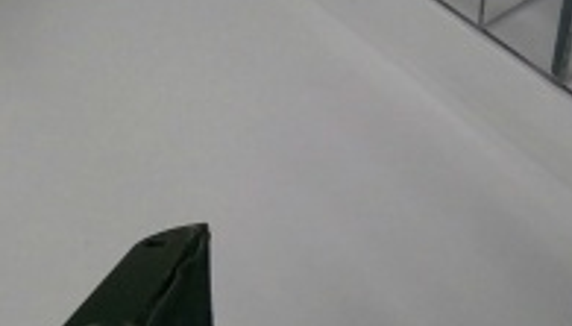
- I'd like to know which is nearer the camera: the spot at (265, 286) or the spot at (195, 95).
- the spot at (265, 286)
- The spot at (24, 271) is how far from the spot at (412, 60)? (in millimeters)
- ~161 mm
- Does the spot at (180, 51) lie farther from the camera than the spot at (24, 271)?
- yes
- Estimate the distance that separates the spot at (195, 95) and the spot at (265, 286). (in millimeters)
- ~94 mm
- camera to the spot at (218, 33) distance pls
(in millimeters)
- ~283 mm
